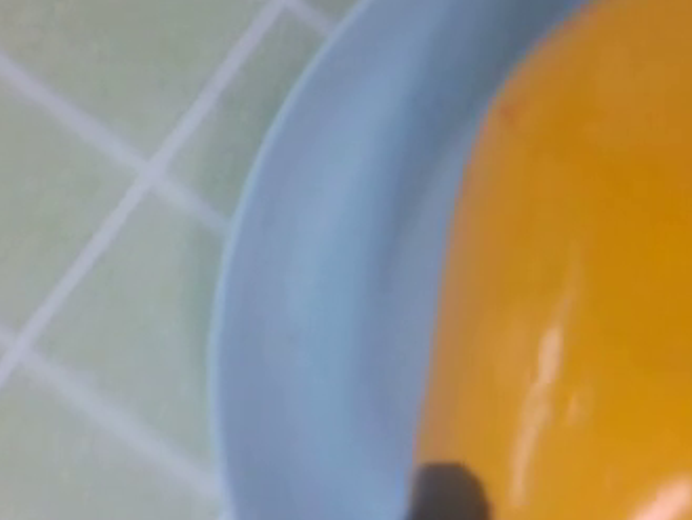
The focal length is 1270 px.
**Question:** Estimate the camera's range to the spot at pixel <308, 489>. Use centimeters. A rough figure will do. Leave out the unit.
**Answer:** 22

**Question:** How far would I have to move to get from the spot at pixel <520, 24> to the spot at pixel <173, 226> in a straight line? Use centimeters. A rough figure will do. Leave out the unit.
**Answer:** 7

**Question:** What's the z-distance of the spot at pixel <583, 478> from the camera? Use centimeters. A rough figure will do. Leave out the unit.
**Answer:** 17

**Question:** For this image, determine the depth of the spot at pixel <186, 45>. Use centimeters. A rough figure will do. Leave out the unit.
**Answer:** 22

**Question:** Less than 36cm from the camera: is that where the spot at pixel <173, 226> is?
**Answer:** yes

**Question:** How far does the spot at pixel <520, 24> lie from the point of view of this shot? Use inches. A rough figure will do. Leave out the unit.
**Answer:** 8

